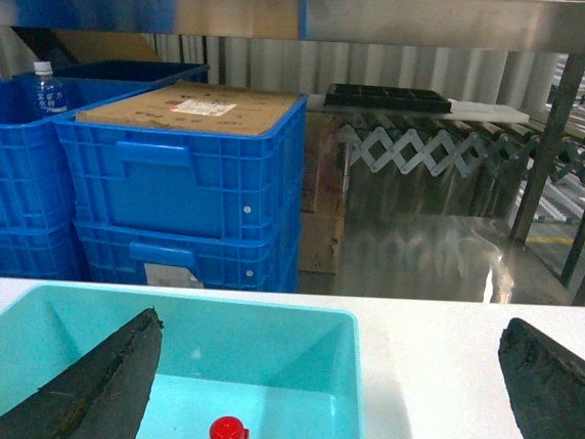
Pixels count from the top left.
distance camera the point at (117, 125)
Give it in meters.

0.565 meters.

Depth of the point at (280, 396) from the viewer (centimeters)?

40.1 centimeters.

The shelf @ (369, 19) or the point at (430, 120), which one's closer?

The shelf @ (369, 19).

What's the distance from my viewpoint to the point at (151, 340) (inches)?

3.6 inches.

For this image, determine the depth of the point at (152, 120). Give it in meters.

0.648 meters.

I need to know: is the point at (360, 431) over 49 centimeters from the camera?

No.

